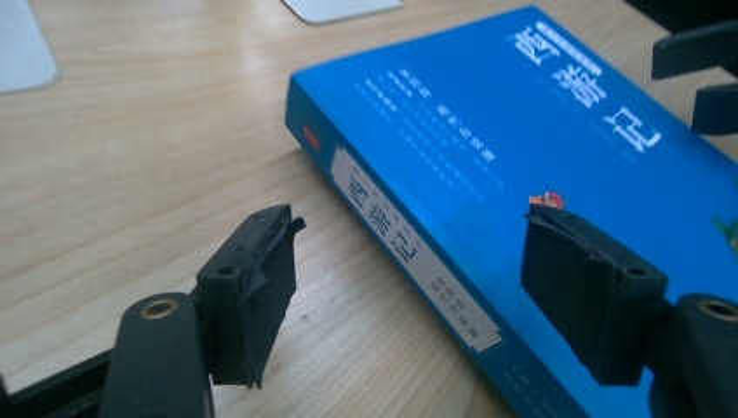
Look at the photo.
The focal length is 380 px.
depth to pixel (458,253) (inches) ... 5
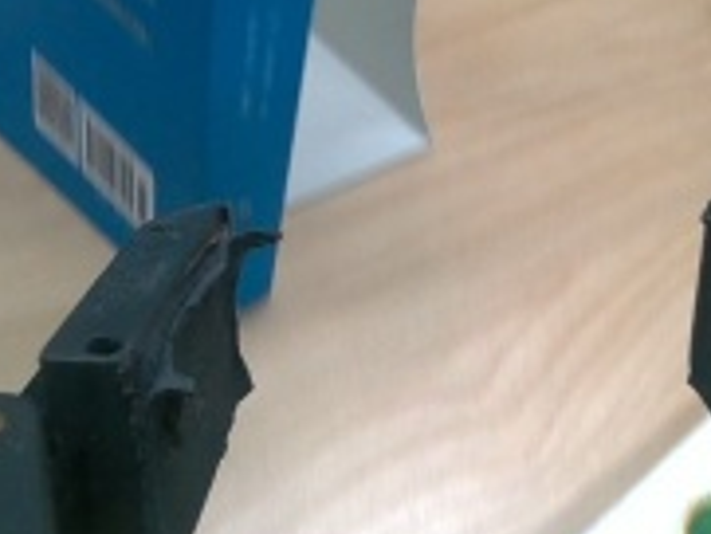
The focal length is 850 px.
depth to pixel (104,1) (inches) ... 8
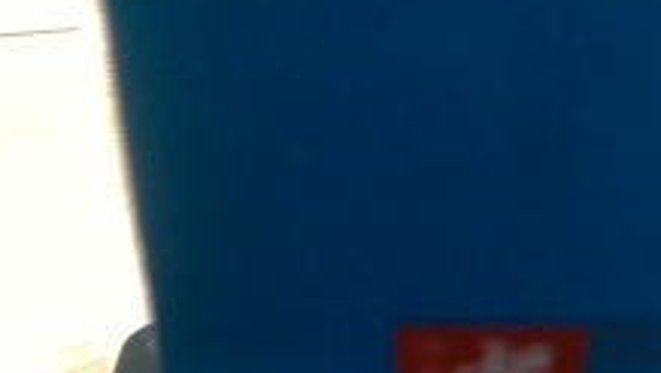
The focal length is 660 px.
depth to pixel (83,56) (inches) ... 11
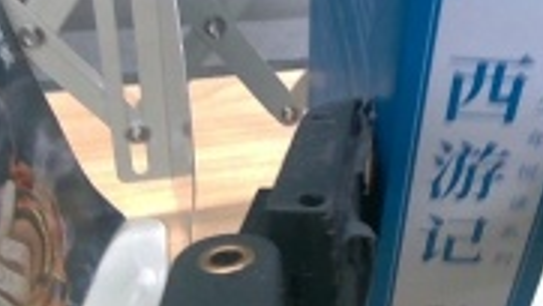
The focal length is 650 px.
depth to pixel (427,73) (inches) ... 3
